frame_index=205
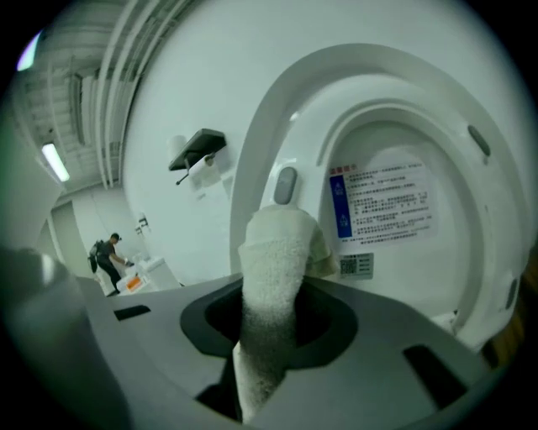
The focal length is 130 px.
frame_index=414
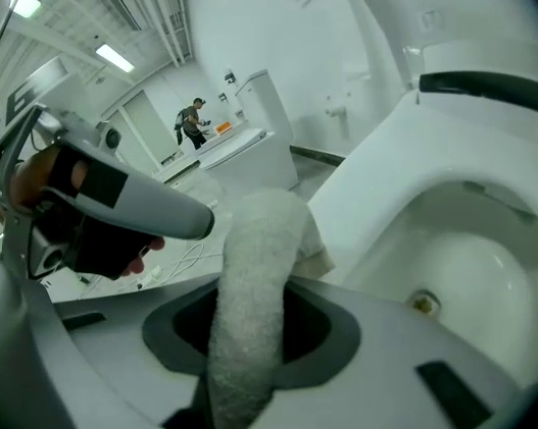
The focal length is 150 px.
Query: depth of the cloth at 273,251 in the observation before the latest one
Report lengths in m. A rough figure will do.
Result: 0.07 m.
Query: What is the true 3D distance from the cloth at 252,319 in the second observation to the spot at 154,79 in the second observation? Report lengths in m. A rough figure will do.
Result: 5.10 m.
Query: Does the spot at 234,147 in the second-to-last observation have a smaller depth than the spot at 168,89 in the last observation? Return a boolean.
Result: True
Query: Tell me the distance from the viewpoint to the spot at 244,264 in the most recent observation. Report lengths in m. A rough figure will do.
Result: 0.07 m.
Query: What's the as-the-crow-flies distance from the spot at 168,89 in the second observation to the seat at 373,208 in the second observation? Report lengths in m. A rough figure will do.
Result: 4.87 m.
